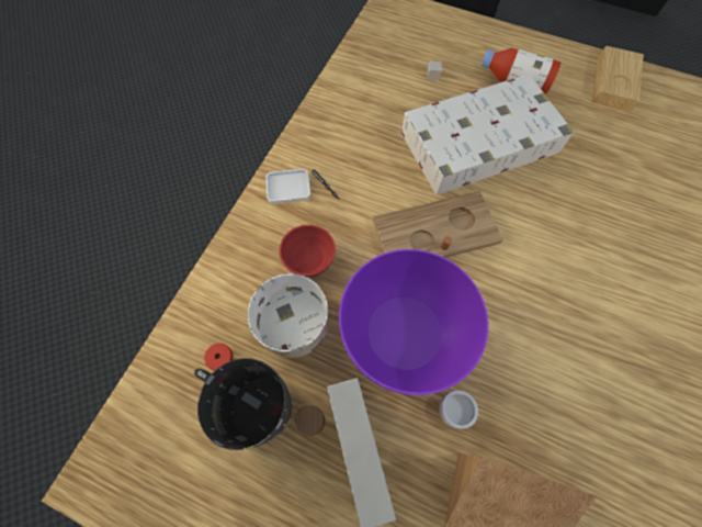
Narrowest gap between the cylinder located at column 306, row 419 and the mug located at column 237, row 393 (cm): 0.7
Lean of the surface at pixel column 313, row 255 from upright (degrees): 90
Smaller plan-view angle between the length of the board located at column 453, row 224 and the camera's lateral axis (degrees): 15
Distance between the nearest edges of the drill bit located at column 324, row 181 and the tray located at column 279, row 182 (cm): 0.7
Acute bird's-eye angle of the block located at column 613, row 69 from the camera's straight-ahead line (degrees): 19
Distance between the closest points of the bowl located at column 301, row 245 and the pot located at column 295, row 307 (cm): 1.0
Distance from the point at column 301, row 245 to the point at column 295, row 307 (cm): 10.0
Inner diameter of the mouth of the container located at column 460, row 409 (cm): 3.8
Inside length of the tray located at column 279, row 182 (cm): 6.7
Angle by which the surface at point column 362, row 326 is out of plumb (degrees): 46
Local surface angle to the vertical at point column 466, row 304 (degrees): 19
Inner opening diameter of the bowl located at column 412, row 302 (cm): 17.9
